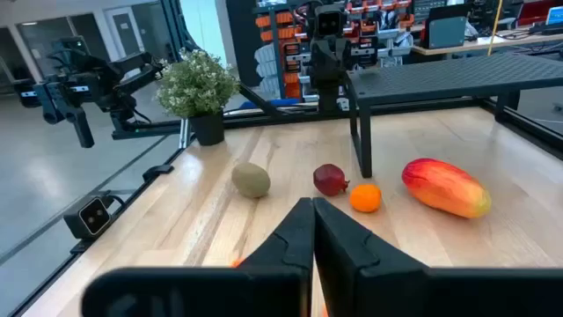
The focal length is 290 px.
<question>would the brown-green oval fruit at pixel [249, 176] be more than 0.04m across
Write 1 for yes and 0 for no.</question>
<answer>1</answer>
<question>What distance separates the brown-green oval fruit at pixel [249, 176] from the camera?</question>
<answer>445mm</answer>
